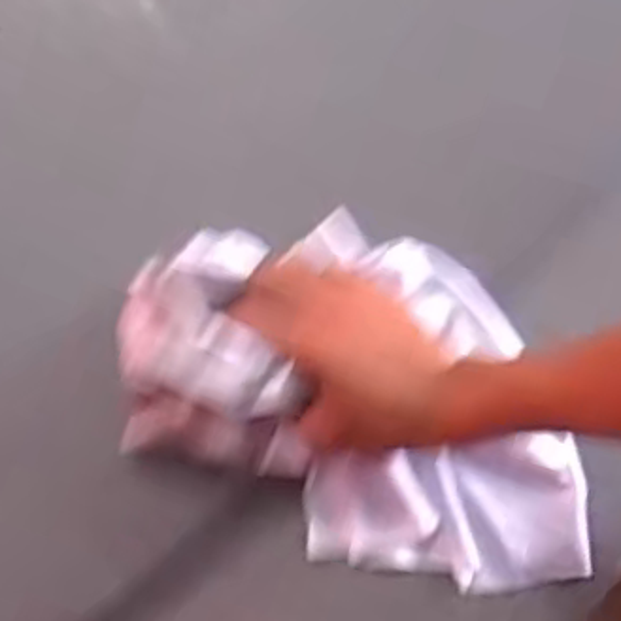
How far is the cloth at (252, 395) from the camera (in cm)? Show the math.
Endpoints: (125, 296), (588, 497)
Actual size ≈ 30.0 cm
Apparent size = √((588 - 125)² + (497 - 296)²) = 505 px
Focal length ≈ 1060 px
Depth = focal length × actual size / apparent size = 1060 × 30.0 / 505 = 63.0 cm
